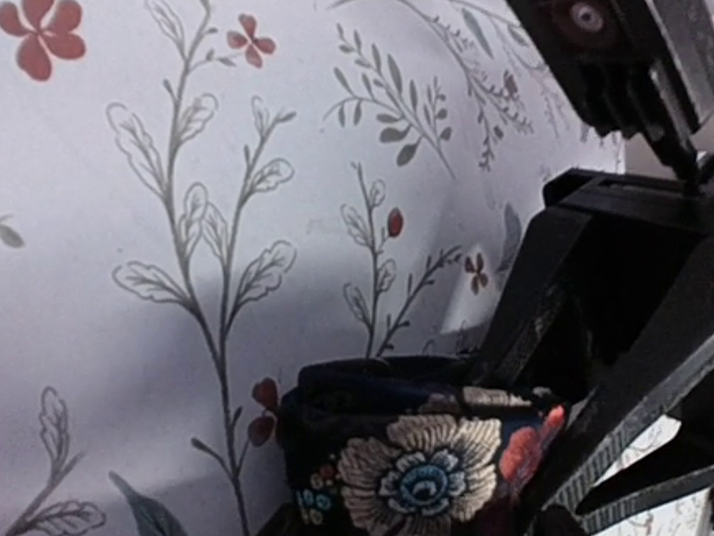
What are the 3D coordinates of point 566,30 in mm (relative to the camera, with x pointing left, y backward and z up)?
(-42, -102, 49)

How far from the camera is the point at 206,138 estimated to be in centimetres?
10.0

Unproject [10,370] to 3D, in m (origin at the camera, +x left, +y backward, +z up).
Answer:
(0.049, -0.069, -0.015)

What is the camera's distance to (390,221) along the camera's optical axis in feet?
0.448

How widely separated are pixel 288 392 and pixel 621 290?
0.316ft

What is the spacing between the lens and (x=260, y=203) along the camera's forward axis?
0.353 ft

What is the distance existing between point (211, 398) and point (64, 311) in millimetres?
29

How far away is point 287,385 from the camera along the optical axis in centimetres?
10.6

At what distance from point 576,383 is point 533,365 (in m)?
0.020

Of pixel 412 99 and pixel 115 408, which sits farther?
pixel 412 99

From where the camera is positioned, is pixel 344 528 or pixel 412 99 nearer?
pixel 344 528

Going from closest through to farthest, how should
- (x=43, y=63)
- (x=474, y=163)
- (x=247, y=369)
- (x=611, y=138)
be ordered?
(x=43, y=63) < (x=247, y=369) < (x=474, y=163) < (x=611, y=138)

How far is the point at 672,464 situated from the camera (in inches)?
4.50

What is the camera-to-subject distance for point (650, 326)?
0.103 meters

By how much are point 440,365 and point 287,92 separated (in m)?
0.068

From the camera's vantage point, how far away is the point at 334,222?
0.123 metres

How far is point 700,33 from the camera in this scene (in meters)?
0.090

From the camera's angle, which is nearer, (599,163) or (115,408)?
(115,408)

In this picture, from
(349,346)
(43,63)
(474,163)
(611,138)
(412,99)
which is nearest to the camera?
(43,63)

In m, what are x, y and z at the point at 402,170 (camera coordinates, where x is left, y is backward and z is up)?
(-0.012, -0.144, 0.025)

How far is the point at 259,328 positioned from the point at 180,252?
0.068 ft

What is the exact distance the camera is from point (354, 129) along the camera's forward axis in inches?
5.20
